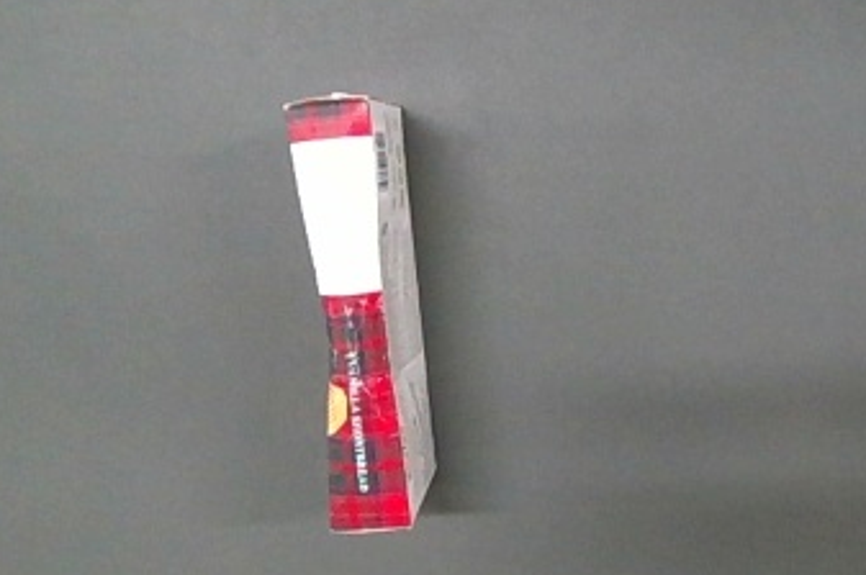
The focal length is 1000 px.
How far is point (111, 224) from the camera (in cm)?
52.8
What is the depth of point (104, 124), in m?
0.518
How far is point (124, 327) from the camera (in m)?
0.539
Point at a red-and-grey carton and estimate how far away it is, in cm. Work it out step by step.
Location: (363, 322)
Edges: (341, 95), (387, 529)
Size in pixels = √((387 − 341)² + (529 − 95)²) = 436 px
Real size ≈ 20.8 cm
Depth = focal length × real size ÷ size in pixels = 1000 × 20.8 ÷ 436 = 47.7 cm
